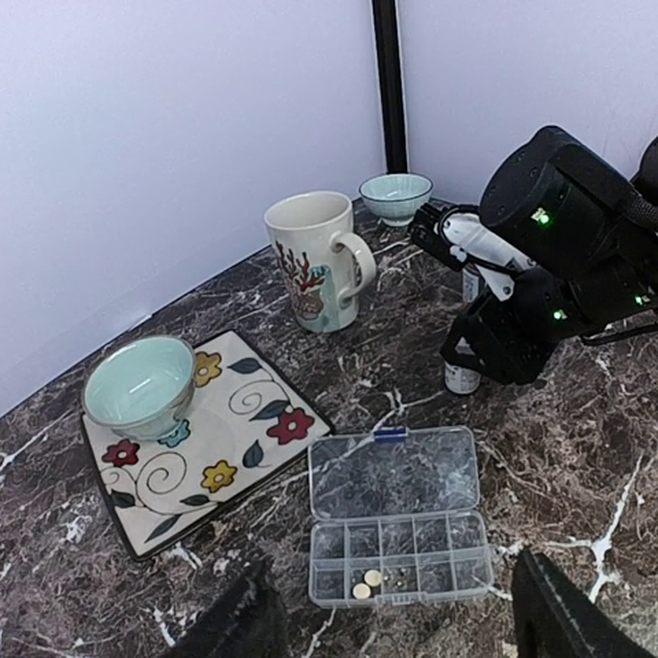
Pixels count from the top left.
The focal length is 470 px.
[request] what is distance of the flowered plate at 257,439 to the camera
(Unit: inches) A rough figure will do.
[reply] 16 in
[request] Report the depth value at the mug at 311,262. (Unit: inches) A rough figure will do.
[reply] 18 in
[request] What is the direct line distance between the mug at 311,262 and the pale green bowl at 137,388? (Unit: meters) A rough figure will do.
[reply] 0.22 m
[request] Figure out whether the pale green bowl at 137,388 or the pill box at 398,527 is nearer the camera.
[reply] The pill box
